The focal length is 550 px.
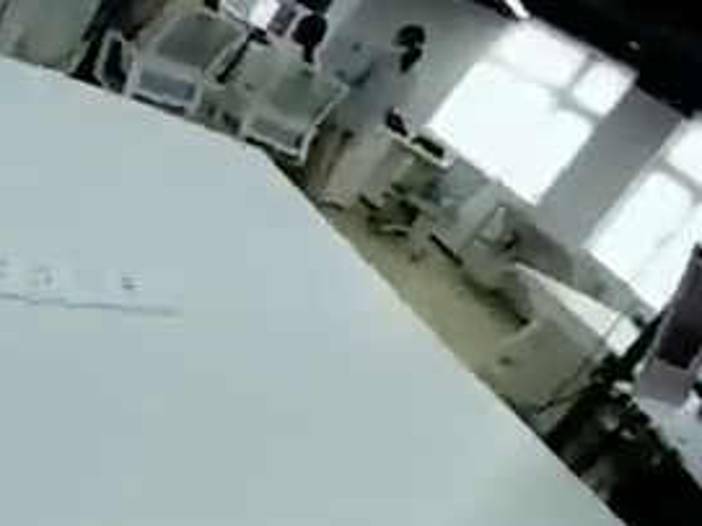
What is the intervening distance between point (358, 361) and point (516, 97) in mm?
5349

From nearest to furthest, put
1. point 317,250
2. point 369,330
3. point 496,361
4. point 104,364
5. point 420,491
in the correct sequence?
point 104,364
point 420,491
point 369,330
point 317,250
point 496,361

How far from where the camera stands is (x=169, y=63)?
249.0cm

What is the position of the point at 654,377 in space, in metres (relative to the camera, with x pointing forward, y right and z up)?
(0.724, 0.453, -0.166)

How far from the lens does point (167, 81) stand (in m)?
2.558

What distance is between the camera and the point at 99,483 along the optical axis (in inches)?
10.52

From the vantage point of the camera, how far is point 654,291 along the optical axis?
4267mm

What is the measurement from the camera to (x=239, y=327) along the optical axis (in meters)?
0.501

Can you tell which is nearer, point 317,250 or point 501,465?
point 501,465

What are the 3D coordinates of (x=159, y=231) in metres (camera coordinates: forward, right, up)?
(0.572, -0.210, 0.039)

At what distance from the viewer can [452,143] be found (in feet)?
18.435

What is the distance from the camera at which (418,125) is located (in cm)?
589.0

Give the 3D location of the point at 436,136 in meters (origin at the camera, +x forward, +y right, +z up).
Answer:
(5.729, 0.856, 1.361)

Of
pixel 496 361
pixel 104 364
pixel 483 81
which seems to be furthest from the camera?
pixel 483 81

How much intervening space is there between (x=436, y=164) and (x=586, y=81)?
183.1cm

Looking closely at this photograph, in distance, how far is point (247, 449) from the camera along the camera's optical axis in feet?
1.191

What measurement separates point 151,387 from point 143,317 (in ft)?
0.270

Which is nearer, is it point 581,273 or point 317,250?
point 317,250

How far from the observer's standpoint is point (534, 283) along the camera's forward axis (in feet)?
6.874

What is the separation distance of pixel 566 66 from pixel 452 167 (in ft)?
5.616

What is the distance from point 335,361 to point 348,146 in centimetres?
328.7

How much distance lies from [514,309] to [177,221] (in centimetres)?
463.7

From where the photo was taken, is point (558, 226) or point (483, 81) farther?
point (483, 81)
